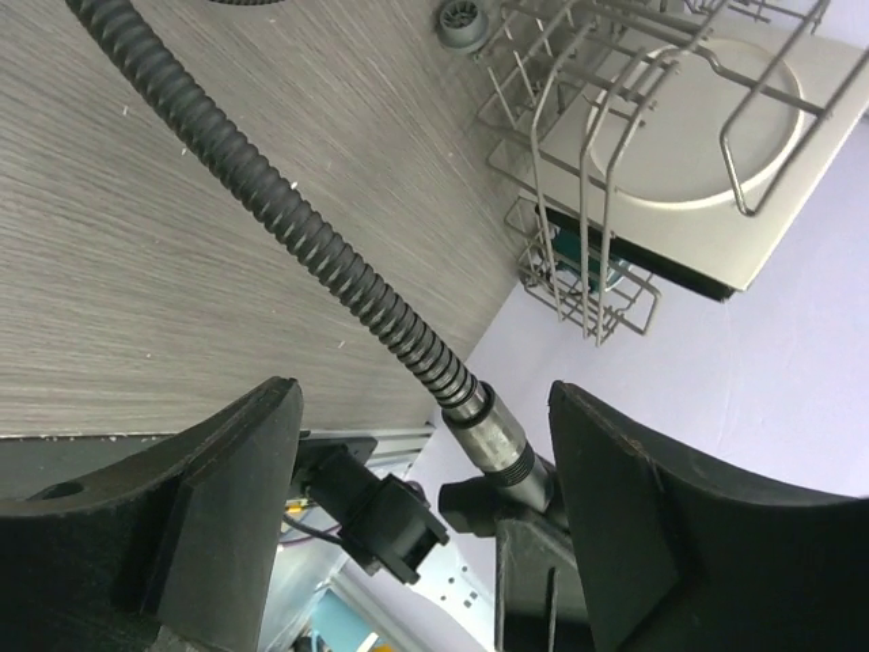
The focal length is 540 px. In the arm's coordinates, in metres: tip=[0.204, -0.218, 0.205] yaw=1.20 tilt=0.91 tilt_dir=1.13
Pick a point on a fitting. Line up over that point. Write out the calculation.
Fitting: at (490, 435)
Spot straight below the gripper: (64, 147)
Gap right in the image ≈ 0.013 m
Gap up in the image ≈ -0.025 m
Image right, in the arm's axes = (cos(yaw), sin(yaw)) = (cos(1.20), sin(1.20)) = (0.362, 0.932)
Image up, in the arm's axes = (-sin(yaw), cos(yaw)) = (-0.932, 0.362)
Move = gap right * image right + gap up * image up = 0.013 * (0.362, 0.932) + (-0.025) * (-0.932, 0.362) = (0.028, 0.003) m
New position = tip + move = (0.204, -0.218) + (0.028, 0.003) = (0.232, -0.215) m
Distance to move = sqrt(0.028^2 + 0.003^2) = 0.028 m
Lined up before the move (within 0.02 m)? 0.028 >= 0.02, so no
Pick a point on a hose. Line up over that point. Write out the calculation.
Hose: at (287, 209)
Spot straight below the gripper: (64, 147)
Gap right in the image ≈ -0.003 m
Gap up in the image ≈ 0.048 m (measured in the arm's xy plane; from this camera angle, the point appears below the landing spot)
Image right, in the arm's axes = (cos(yaw), sin(yaw)) = (cos(1.20), sin(1.20)) = (0.362, 0.932)
Image up, in the arm's axes = (-sin(yaw), cos(yaw)) = (-0.932, 0.362)
Move = gap right * image right + gap up * image up = -0.003 * (0.362, 0.932) + 0.048 * (-0.932, 0.362) = (-0.046, 0.015) m
New position = tip + move = (0.204, -0.218) + (-0.046, 0.015) = (0.158, -0.203) m
Distance to move = sqrt((-0.046)^2 + 0.015^2) = 0.048 m
Lined up before the move (within 0.02 m)? 0.048 >= 0.02, so no
